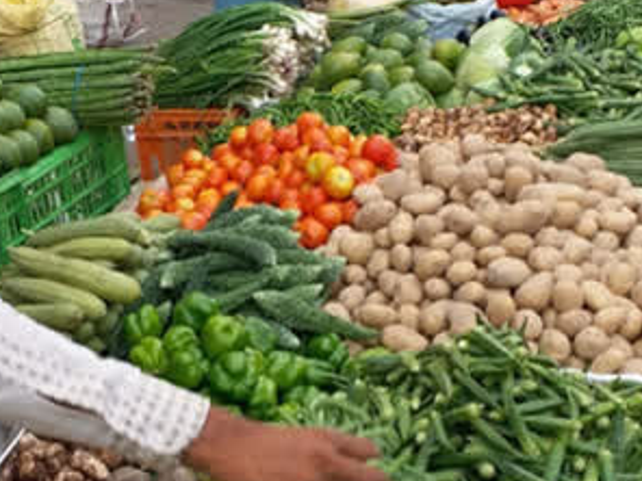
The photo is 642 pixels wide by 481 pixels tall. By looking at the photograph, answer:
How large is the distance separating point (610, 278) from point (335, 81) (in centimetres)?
213

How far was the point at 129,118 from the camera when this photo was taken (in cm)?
458

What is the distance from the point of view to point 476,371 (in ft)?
10.3

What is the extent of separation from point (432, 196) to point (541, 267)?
0.50m

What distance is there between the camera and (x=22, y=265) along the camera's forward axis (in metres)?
3.69

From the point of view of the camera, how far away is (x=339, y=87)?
212 inches

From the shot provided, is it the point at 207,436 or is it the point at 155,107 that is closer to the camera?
the point at 207,436

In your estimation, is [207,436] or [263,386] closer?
[207,436]

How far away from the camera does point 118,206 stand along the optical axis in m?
4.84

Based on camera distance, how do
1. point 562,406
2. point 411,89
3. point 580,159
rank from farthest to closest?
1. point 411,89
2. point 580,159
3. point 562,406

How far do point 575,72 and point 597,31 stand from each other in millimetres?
644

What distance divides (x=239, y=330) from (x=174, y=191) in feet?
4.00

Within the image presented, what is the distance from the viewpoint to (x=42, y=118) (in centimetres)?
442

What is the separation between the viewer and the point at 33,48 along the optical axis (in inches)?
263

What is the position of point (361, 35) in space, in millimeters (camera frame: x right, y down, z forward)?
(190, -993, 5888)

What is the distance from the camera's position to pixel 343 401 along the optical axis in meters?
3.16

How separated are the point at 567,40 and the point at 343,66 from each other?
3.81 ft

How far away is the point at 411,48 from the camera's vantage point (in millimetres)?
5753

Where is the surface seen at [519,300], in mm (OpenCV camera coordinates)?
(598, 181, 3695)

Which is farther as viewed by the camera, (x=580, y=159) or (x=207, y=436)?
(x=580, y=159)

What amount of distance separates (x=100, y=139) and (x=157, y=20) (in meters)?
4.89

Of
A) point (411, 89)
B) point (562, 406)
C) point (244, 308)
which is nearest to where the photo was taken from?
point (562, 406)

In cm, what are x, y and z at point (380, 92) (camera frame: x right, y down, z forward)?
(26, -65, 534)
